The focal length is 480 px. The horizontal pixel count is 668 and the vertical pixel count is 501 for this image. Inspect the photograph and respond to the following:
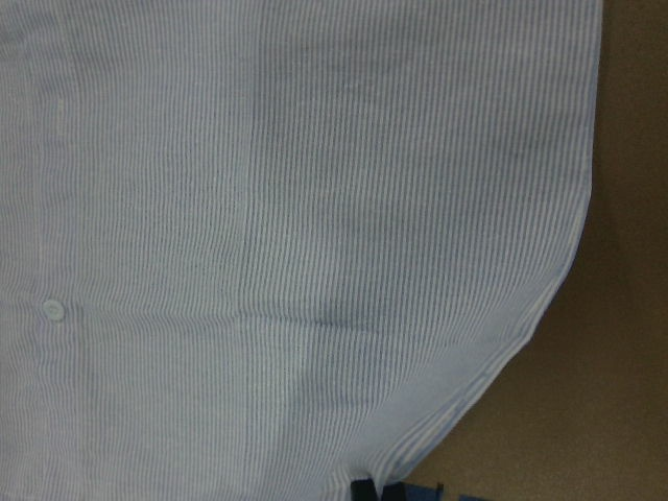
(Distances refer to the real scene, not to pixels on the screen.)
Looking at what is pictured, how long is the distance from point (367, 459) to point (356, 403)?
74 millimetres

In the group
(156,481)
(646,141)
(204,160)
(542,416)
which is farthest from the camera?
(156,481)

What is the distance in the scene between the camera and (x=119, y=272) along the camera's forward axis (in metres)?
0.263

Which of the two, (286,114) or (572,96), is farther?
(286,114)

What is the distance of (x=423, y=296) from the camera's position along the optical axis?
226mm

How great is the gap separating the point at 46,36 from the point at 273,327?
196 mm

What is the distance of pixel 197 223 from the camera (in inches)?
9.83

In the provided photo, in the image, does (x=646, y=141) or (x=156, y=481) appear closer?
(x=646, y=141)

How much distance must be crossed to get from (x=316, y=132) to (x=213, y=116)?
0.054 meters

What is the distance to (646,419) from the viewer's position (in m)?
0.211

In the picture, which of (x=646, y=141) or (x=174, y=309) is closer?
(x=646, y=141)

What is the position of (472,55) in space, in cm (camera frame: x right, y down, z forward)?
(6.0, -8.4, 21.1)

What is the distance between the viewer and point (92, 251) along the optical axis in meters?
0.266

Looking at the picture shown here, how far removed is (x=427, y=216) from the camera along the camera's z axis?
22.2cm

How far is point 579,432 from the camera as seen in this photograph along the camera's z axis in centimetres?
21.9

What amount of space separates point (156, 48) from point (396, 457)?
21.9cm

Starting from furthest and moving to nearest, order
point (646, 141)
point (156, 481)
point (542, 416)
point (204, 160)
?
point (156, 481), point (204, 160), point (542, 416), point (646, 141)

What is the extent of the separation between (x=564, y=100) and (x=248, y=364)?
0.193 metres

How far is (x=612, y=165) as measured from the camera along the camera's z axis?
20.5 centimetres

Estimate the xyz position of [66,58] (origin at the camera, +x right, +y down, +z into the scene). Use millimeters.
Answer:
(-143, -101, 255)

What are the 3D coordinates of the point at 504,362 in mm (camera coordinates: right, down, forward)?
(71, 48, 202)

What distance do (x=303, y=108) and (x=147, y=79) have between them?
0.085 meters

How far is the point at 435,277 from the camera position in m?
0.223
